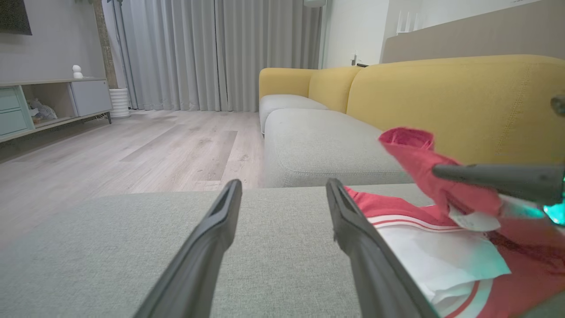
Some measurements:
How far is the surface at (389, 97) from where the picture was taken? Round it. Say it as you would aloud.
One hundred eight centimetres
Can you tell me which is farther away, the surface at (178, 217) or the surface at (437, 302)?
The surface at (178, 217)
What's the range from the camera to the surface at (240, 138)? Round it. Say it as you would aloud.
Two hundred six centimetres
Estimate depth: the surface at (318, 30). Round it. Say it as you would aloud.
Three hundred twenty centimetres
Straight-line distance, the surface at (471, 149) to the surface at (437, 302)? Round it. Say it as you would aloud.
Sixty-nine centimetres
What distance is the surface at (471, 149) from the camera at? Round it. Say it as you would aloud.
Sixty-five centimetres
